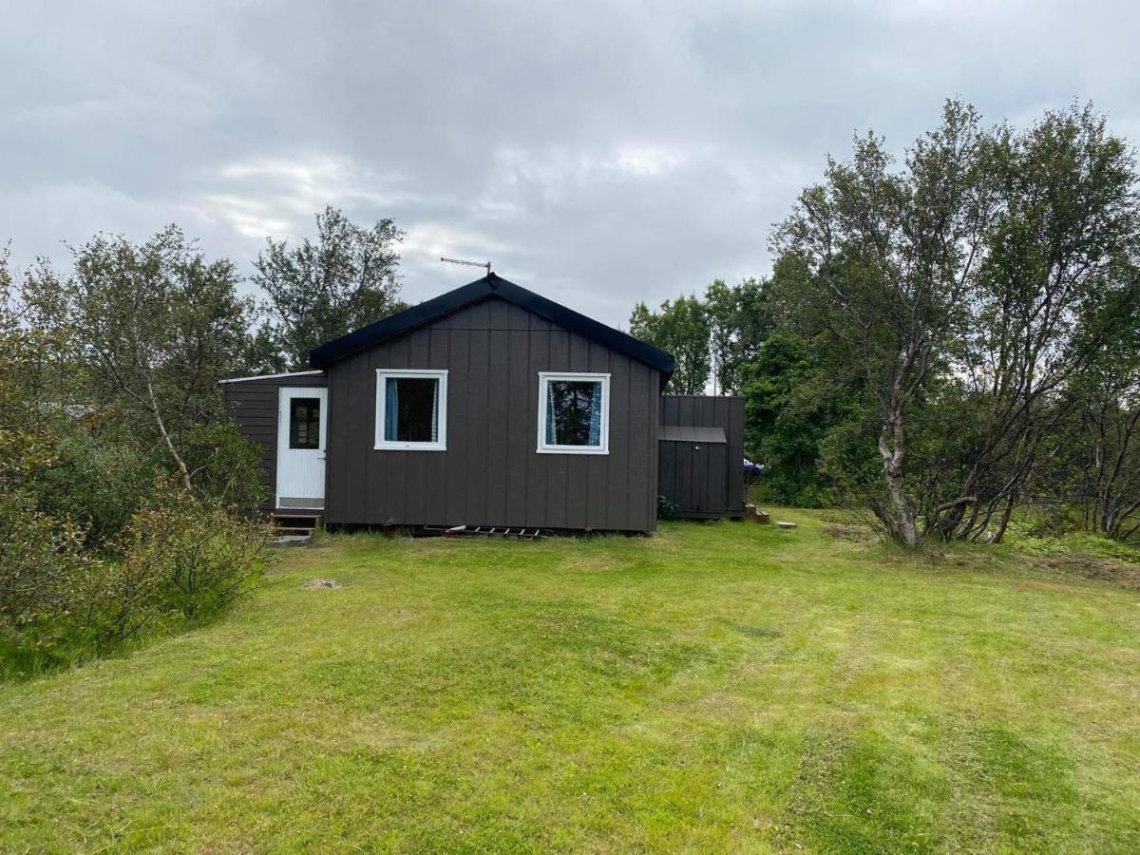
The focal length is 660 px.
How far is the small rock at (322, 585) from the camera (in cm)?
600.4
